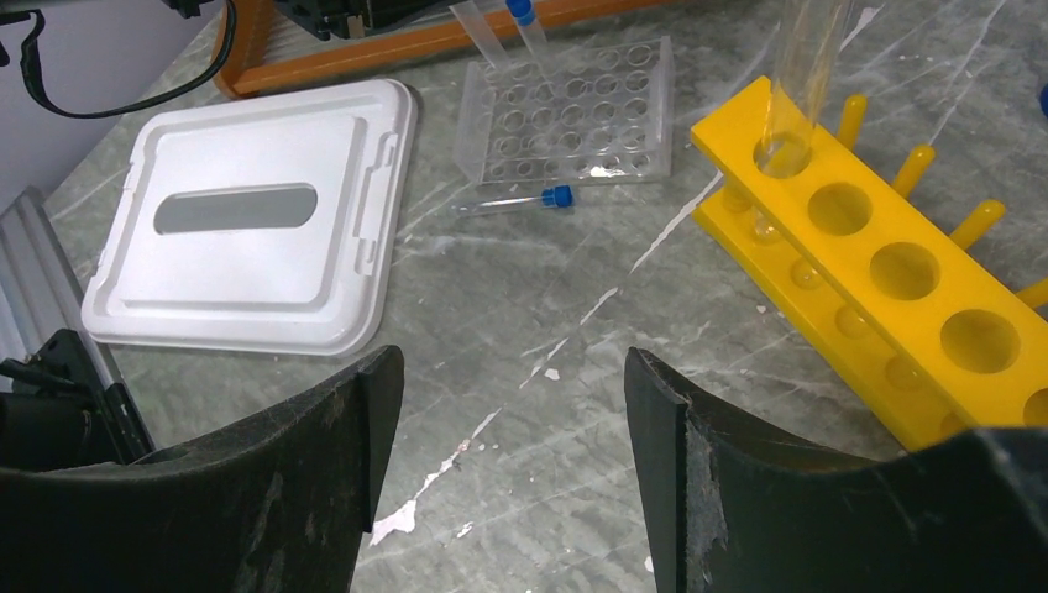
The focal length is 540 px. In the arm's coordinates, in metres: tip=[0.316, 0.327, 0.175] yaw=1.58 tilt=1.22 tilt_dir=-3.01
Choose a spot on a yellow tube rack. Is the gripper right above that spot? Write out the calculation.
Yellow tube rack: at (929, 339)
Going straight down, the gripper lands at: (616, 420)
Offset right in the picture ~ 0.125 m
Offset up in the picture ~ 0.014 m
Picture right, in the arm's axes = (cos(yaw), sin(yaw)) = (cos(1.58), sin(1.58)) = (-0.009, 1.000)
Picture up, in the arm's axes = (-sin(yaw), cos(yaw)) = (-1.000, -0.009)
Move = offset right * picture right + offset up * picture up = 0.125 * (-0.009, 1.000) + 0.014 * (-1.000, -0.009) = (-0.015, 0.125) m
New position = tip + move = (0.316, 0.327) + (-0.015, 0.125) = (0.301, 0.452) m
Length of the move = sqrt((-0.015)**2 + 0.125**2) = 0.126 m
Lined up (within 0.02 m)? 0.126 >= 0.02, so no
